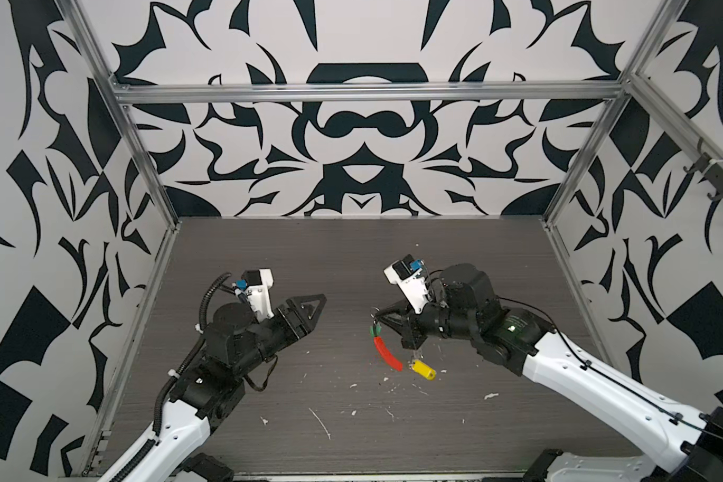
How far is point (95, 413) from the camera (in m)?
0.901
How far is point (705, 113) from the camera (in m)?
0.751
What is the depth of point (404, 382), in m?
0.905
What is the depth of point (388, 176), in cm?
116.1
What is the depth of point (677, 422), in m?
0.428
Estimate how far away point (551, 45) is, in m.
0.887
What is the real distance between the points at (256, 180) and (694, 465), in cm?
107.9
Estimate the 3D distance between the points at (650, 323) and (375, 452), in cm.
65.7
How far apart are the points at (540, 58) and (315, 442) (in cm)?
98.1
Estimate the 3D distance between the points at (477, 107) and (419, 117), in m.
0.145
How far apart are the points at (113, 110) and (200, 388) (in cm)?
76.9
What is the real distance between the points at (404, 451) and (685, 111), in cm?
88.1
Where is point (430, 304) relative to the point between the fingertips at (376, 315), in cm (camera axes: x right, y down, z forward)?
8.2, -3.0, -8.0
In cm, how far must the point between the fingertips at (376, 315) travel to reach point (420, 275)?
12.9
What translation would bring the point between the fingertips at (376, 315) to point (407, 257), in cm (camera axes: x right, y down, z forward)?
4.3, -10.8, -8.7
